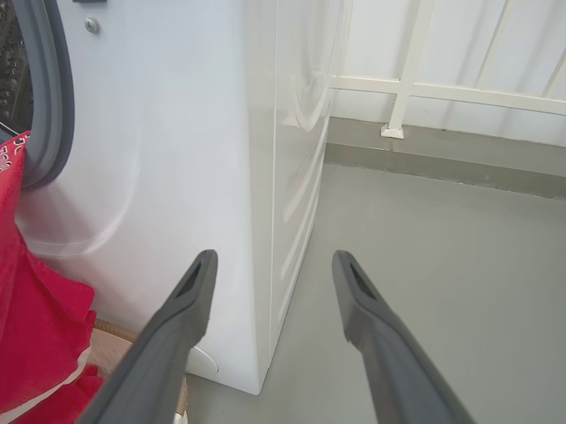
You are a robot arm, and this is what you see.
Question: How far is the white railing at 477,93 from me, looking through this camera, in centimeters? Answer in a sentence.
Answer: From where the picture was taken, the white railing at 477,93 is about 83.1 cm away.

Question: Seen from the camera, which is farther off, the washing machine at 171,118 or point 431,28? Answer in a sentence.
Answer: Checking the washing machine at 171,118 against point 431,28, the farther from the camera turns out to be point 431,28.

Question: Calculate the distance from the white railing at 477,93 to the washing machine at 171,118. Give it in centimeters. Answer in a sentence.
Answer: A straight line from the white railing at 477,93 to the washing machine at 171,118 would be 95.6 cm long.

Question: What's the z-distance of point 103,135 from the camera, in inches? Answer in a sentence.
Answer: Measured from the camera, point 103,135 is 7.6 in away.

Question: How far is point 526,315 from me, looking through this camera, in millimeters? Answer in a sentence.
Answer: From the viewpoint of this photo, point 526,315 is 533 mm away.

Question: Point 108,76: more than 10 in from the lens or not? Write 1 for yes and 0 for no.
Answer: 0

